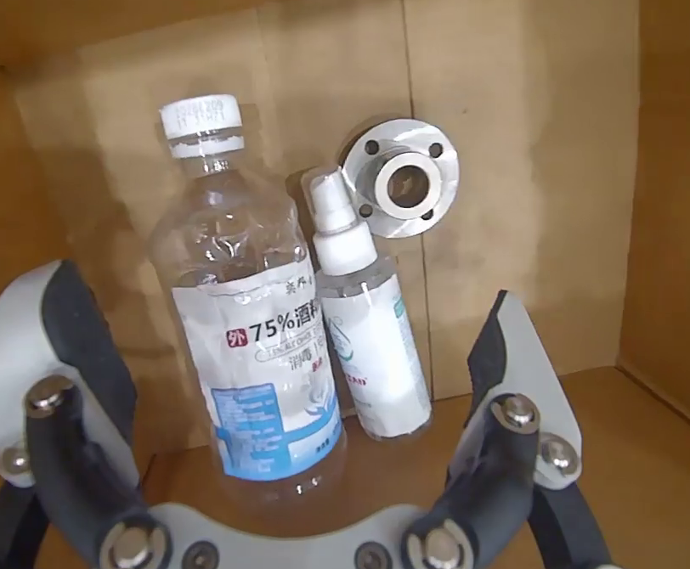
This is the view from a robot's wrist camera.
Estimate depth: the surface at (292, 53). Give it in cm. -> 17.0cm
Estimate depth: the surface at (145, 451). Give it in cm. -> 22.4cm
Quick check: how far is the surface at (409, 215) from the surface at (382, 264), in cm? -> 2.4cm
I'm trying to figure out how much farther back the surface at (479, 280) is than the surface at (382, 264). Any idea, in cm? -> 4.0cm
